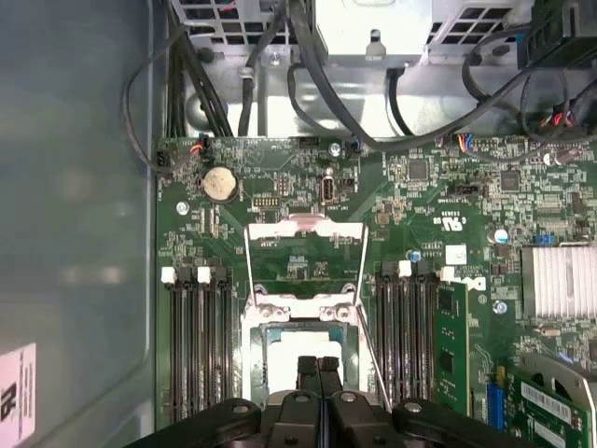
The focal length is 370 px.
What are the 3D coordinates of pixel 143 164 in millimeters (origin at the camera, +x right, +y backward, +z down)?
(-90, -216, -37)

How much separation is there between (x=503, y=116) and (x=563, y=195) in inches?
2.51

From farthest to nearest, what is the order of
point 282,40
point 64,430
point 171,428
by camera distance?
point 282,40 → point 64,430 → point 171,428

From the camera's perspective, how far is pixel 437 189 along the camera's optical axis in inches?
9.06

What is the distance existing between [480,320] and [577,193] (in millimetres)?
101

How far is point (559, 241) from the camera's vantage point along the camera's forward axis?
229mm

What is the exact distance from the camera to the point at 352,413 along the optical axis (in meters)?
0.10

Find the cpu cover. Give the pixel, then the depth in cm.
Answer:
(304,221), 22.6 cm

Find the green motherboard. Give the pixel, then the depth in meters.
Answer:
[438,197], 0.230 meters

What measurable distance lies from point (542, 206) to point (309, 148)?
151mm

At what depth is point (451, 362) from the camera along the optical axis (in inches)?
7.99

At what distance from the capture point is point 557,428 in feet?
0.56

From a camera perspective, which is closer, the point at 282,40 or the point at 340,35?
the point at 340,35

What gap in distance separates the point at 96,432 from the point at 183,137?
0.16m

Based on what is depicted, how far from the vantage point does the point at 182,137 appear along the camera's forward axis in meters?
0.23

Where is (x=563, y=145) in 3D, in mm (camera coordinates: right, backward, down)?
(169, -231, -52)

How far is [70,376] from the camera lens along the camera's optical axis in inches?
5.63

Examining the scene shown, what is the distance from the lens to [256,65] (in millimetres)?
246

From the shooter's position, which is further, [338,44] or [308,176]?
[308,176]
